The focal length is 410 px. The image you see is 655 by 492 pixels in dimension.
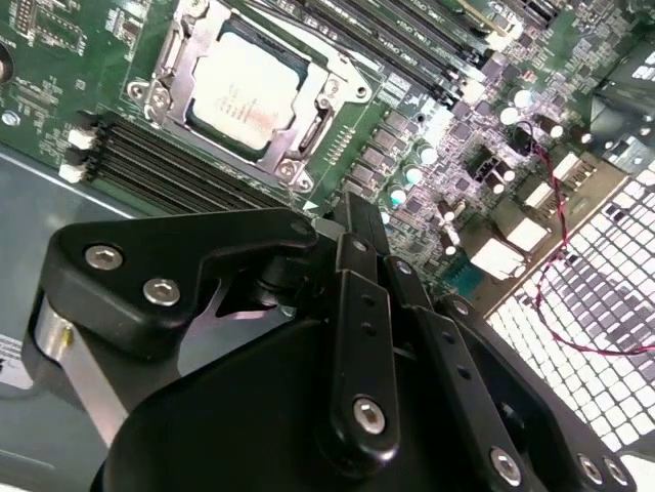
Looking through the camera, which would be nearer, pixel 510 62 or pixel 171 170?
pixel 510 62

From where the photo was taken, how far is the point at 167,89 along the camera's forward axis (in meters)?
0.193

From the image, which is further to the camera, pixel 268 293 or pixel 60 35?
pixel 60 35

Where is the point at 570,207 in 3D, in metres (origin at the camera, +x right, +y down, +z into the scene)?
(0.121, -0.017, 0.200)

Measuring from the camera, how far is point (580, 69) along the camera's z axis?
0.189 metres

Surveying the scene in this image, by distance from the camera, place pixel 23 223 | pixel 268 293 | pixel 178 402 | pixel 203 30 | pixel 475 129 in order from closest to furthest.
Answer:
1. pixel 178 402
2. pixel 268 293
3. pixel 203 30
4. pixel 475 129
5. pixel 23 223

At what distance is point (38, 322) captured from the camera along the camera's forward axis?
0.253 feet

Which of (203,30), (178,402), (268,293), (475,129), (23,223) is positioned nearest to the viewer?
(178,402)

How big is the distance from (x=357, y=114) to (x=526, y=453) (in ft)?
0.527

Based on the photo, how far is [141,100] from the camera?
0.657ft

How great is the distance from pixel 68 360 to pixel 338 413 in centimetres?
5.2

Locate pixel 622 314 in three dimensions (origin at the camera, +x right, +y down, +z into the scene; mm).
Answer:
(113, 27, 153)

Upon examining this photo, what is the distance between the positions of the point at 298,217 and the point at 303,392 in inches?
2.29

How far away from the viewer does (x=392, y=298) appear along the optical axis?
11.2cm

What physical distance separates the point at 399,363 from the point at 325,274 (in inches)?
1.30

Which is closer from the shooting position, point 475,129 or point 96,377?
point 96,377

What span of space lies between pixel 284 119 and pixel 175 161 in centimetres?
6.5

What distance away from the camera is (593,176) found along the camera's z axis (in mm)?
196

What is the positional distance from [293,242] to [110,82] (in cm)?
15.3

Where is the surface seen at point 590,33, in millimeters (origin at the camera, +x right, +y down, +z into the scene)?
(119, -95, 181)

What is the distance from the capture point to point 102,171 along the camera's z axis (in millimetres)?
215

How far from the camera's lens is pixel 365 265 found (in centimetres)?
11.3

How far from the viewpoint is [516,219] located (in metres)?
0.205
